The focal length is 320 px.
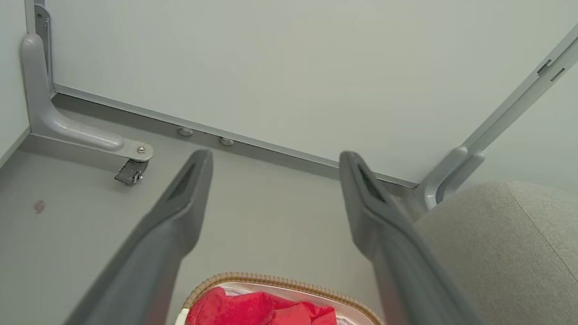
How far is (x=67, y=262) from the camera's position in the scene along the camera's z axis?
472mm

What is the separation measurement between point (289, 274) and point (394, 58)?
0.482 m

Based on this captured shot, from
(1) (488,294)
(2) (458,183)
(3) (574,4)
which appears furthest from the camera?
(2) (458,183)

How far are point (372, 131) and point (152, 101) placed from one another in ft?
1.686

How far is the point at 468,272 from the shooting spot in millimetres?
517

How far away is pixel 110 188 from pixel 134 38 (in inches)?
11.47

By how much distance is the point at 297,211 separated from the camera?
0.755m

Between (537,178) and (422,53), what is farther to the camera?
(537,178)

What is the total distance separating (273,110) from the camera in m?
0.700

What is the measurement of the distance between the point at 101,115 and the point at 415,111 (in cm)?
73.7

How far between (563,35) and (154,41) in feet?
2.708

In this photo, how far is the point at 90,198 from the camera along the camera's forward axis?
559 millimetres

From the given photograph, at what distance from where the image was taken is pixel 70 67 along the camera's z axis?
57.5 cm

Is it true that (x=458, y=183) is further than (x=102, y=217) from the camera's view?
Yes

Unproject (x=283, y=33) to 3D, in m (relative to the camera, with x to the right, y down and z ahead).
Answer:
(-0.009, -0.244, 0.576)

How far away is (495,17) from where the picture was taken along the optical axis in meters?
0.599

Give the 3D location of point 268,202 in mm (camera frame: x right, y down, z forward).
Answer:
(-47, 93, 736)

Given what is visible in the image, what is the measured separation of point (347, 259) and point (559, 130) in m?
0.648

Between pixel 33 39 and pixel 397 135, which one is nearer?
pixel 33 39

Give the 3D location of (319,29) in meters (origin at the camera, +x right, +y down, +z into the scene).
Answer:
(0.059, -0.251, 0.580)

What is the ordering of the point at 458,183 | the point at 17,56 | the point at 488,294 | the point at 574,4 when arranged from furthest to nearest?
the point at 458,183
the point at 574,4
the point at 488,294
the point at 17,56

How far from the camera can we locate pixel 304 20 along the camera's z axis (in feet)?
1.853

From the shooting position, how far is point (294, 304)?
0.365 m
